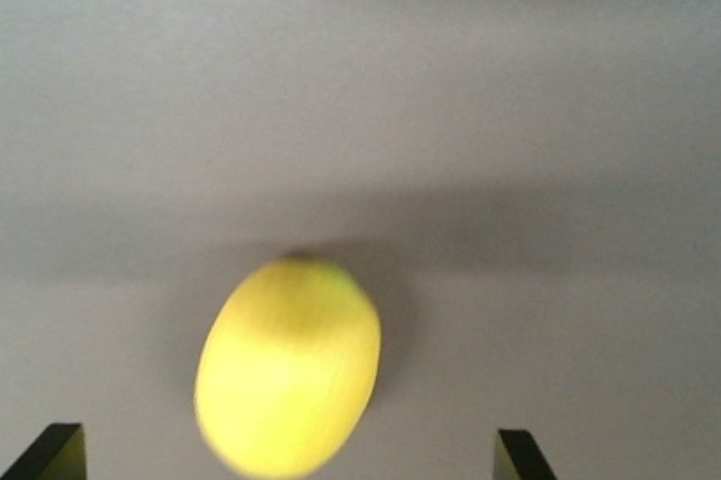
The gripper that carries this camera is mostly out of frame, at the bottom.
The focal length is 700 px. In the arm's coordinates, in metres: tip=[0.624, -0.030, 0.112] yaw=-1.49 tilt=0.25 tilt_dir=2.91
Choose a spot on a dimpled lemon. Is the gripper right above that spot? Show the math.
Dimpled lemon: at (287, 368)
Going straight down, the gripper lands at: (320, 315)
Gap right in the image ≈ -0.010 m
Gap up in the image ≈ -0.013 m
Image right, in the arm's axes = (cos(yaw), sin(yaw)) = (cos(-1.49), sin(-1.49)) = (0.081, -0.997)
Image up, in the arm's axes = (-sin(yaw), cos(yaw)) = (0.997, 0.081)
Move = gap right × image right + gap up × image up = -0.010 × (0.081, -0.997) + (-0.013) × (0.997, 0.081) = (-0.014, 0.009) m
New position = tip + move = (0.624, -0.030) + (-0.014, 0.009) = (0.610, -0.021) m
Distance to move = √((-0.014)² + 0.009²) = 0.017 m
Lined up (within 0.02 m)? 0.017 < 0.02, so yes
